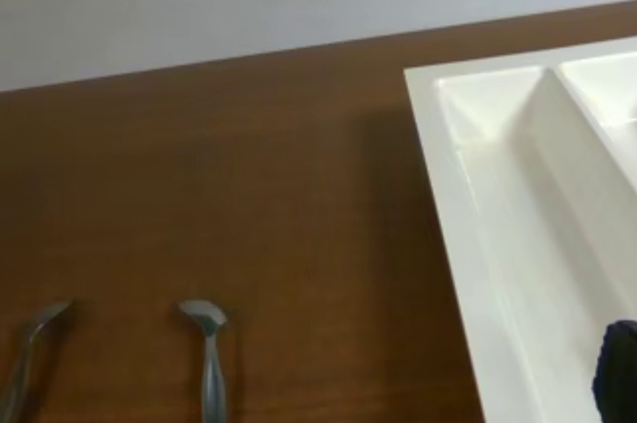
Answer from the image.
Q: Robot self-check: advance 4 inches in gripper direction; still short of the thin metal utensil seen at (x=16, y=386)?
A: Yep.
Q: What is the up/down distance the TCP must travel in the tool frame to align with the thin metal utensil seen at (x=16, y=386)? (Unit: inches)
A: 7.0 inches down.
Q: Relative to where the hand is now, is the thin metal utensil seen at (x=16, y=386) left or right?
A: Left.
